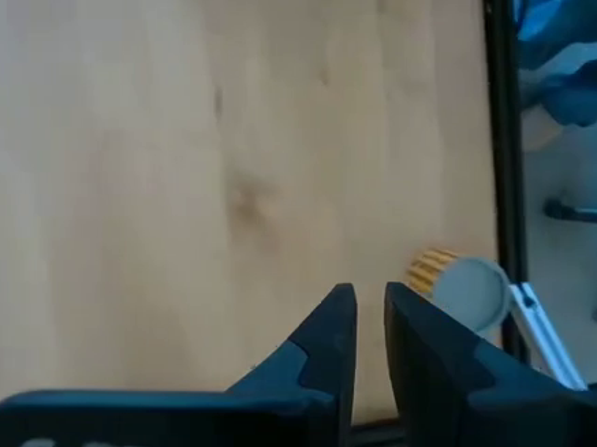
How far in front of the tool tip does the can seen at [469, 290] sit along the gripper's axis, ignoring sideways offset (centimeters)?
Something like 20.6 cm.
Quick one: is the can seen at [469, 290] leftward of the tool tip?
No.
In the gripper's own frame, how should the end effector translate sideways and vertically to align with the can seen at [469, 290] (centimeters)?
It's 10.0 cm right and 10.7 cm down.
